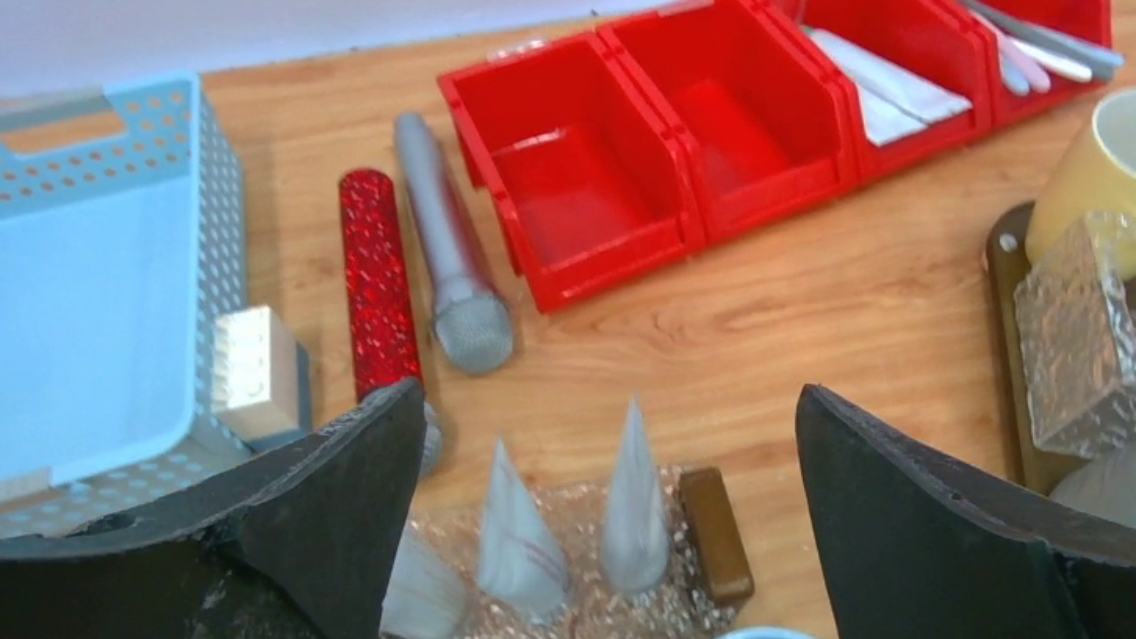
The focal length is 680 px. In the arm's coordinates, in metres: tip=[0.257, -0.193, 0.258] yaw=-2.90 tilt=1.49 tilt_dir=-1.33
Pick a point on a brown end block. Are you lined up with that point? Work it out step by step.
Brown end block: at (726, 570)
Going straight down, the gripper lands at: (618, 575)
Gap right in the image ≈ 0.047 m
Gap up in the image ≈ 0.005 m
Image right, in the arm's axes = (cos(yaw), sin(yaw)) = (cos(-2.90), sin(-2.90)) = (-0.971, -0.239)
Image up, in the arm's axes = (-sin(yaw), cos(yaw)) = (0.239, -0.971)
Move = gap right · image right + gap up · image up = 0.047 · (-0.971, -0.239) + 0.005 · (0.239, -0.971) = (-0.044, -0.016) m
Goal = tip + move = (0.257, -0.193) + (-0.044, -0.016) = (0.213, -0.209) m
Distance to move = √((-0.044)² + (-0.016)²) = 0.047 m
Lined up (within 0.02 m)? 0.047 ≥ 0.02, so no
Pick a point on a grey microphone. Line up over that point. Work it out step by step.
Grey microphone: at (473, 320)
Going straight down, the gripper lands at: (618, 575)
Gap right in the image ≈ -0.087 m
Gap up in the image ≈ 0.155 m
Image right, in the arm's axes = (cos(yaw), sin(yaw)) = (cos(-2.90), sin(-2.90)) = (-0.971, -0.239)
Image up, in the arm's axes = (-sin(yaw), cos(yaw)) = (0.239, -0.971)
Move = gap right · image right + gap up · image up = -0.087 · (-0.971, -0.239) + 0.155 · (0.239, -0.971) = (0.122, -0.130) m
Goal = tip + move = (0.257, -0.193) + (0.122, -0.130) = (0.379, -0.323) m
Distance to move = √(0.122² + (-0.130)²) = 0.178 m
Lined up to begin with (within 0.02 m)? 0.178 ≥ 0.02, so no
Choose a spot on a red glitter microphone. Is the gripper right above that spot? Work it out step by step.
Red glitter microphone: at (385, 351)
Going straight down, the gripper lands at: (618, 575)
Gap right in the image ≈ -0.138 m
Gap up in the image ≈ 0.138 m
Image right, in the arm's axes = (cos(yaw), sin(yaw)) = (cos(-2.90), sin(-2.90)) = (-0.971, -0.239)
Image up, in the arm's axes = (-sin(yaw), cos(yaw)) = (0.239, -0.971)
Move = gap right · image right + gap up · image up = -0.138 · (-0.971, -0.239) + 0.138 · (0.239, -0.971) = (0.167, -0.101) m
Goal = tip + move = (0.257, -0.193) + (0.167, -0.101) = (0.424, -0.294) m
Distance to move = √(0.167² + (-0.101)²) = 0.195 m
Lined up (within 0.02 m)? 0.195 ≥ 0.02, so no
